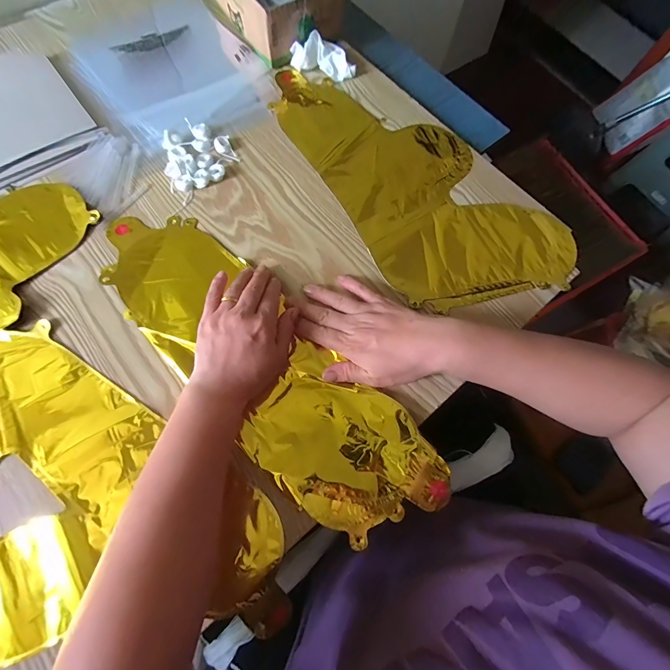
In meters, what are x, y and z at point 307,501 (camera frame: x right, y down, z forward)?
(-0.026, 0.153, 0.308)

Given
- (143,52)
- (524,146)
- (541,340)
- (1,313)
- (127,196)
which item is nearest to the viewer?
(541,340)

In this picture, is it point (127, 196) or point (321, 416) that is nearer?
point (321, 416)

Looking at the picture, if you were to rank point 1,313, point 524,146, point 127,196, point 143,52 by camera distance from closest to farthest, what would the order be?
point 1,313, point 127,196, point 143,52, point 524,146

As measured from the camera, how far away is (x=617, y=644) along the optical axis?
177mm

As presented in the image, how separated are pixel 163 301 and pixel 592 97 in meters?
2.144

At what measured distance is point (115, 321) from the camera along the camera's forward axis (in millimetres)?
361

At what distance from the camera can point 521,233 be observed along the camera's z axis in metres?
0.418

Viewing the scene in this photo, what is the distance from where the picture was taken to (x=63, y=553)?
294mm

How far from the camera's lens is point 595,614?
191 mm

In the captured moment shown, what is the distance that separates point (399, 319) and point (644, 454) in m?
0.228

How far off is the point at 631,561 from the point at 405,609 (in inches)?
6.31

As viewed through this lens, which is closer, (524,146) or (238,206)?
(238,206)

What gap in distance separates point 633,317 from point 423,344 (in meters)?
0.665

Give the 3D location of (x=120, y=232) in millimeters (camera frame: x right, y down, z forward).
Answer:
(-253, -121, 395)

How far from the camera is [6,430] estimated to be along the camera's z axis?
1.039ft

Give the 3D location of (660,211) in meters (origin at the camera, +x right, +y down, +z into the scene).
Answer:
(1.415, -0.536, 1.456)

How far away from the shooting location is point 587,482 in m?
0.648

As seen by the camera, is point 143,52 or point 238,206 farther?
point 143,52

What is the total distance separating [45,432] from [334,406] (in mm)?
275

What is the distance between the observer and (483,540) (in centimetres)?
29.5

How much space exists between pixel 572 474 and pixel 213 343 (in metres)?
0.735

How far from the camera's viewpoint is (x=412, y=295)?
38.7cm
